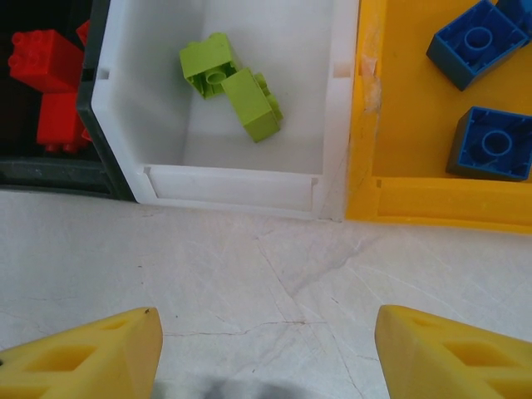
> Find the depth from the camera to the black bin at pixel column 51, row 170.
20.4cm.
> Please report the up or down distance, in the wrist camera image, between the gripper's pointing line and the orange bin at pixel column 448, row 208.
Up 0.4cm.
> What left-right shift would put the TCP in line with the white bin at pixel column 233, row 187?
Left 1.7cm.
